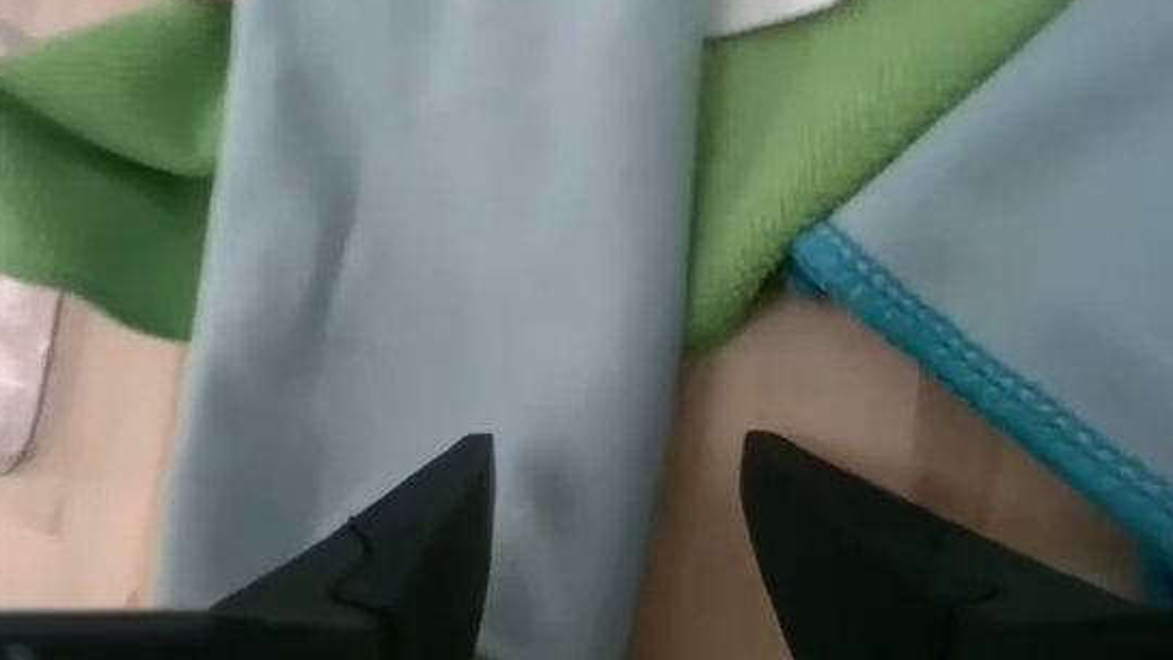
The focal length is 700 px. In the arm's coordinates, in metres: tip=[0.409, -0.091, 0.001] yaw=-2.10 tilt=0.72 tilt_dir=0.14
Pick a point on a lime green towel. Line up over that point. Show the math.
Lime green towel: at (91, 113)
Going straight down, the gripper lands at: (624, 468)
Offset right in the picture: about -0.114 m
Offset up in the picture: about 0.078 m
Picture right, in the arm's axes = (cos(yaw), sin(yaw)) = (cos(-2.10), sin(-2.10)) = (-0.505, -0.863)
Picture up, in the arm's axes = (-sin(yaw), cos(yaw)) = (0.863, -0.505)
Move = offset right * picture right + offset up * picture up = -0.114 * (-0.505, -0.863) + 0.078 * (0.863, -0.505) = (0.125, 0.059) m
Goal = tip + move = (0.409, -0.091) + (0.125, 0.059) = (0.534, -0.032) m
Length of the move = sqrt(0.125^2 + 0.059^2) = 0.138 m
Lined up to begin with (within 0.02 m)? 0.138 >= 0.02, so no
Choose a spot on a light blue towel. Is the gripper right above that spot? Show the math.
Light blue towel: at (447, 257)
Going straight down, the gripper lands at: (624, 468)
Offset right in the picture: about -0.028 m
Offset up in the picture: about 0.037 m
Picture right, in the arm's axes = (cos(yaw), sin(yaw)) = (cos(-2.10), sin(-2.10)) = (-0.505, -0.863)
Picture up, in the arm's axes = (-sin(yaw), cos(yaw)) = (0.863, -0.505)
Move = offset right * picture right + offset up * picture up = -0.028 * (-0.505, -0.863) + 0.037 * (0.863, -0.505) = (0.046, 0.005) m
Goal = tip + move = (0.409, -0.091) + (0.046, 0.005) = (0.455, -0.086) m
Length of the move = sqrt(0.046^2 + 0.005^2) = 0.046 m
Lined up (within 0.02 m)? 0.046 >= 0.02, so no
